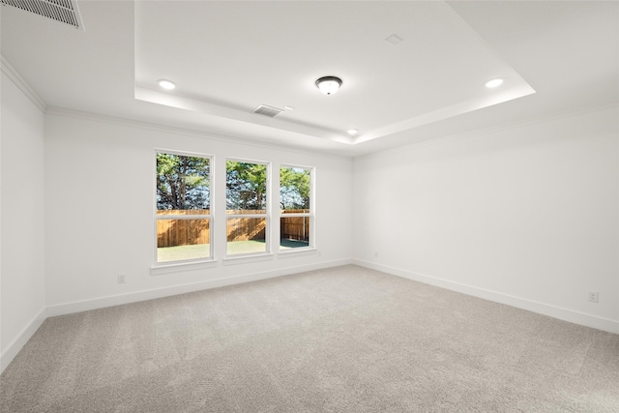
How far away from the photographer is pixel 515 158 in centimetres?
369

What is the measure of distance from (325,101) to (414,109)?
1227mm

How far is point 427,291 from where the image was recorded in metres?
4.26

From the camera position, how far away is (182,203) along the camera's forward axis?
4242 millimetres

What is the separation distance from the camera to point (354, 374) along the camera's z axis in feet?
7.07

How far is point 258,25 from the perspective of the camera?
1979 millimetres

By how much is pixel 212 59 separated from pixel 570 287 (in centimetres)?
464

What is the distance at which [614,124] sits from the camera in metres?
2.97

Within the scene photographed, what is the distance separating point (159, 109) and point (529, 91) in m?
4.11

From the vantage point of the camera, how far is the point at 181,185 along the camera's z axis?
4.25 metres

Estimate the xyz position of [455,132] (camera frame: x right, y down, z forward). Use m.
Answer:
(2.25, -1.13, 4.23)

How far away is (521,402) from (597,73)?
2774mm

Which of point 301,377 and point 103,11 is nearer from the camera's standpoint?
point 103,11

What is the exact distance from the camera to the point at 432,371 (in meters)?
2.20

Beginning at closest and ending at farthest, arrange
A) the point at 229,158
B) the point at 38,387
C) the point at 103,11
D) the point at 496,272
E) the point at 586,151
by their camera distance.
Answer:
the point at 103,11 → the point at 38,387 → the point at 586,151 → the point at 496,272 → the point at 229,158

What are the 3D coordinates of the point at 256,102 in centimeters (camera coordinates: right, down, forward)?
(-66, -130, 343)

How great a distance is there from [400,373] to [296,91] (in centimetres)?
294

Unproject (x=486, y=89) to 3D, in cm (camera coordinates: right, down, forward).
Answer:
(193, -128, 300)

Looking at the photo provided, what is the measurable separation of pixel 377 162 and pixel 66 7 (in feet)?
16.2

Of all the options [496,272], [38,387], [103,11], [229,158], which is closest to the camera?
[103,11]

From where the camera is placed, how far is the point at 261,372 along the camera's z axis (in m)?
2.18

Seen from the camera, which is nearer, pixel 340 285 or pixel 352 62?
pixel 352 62
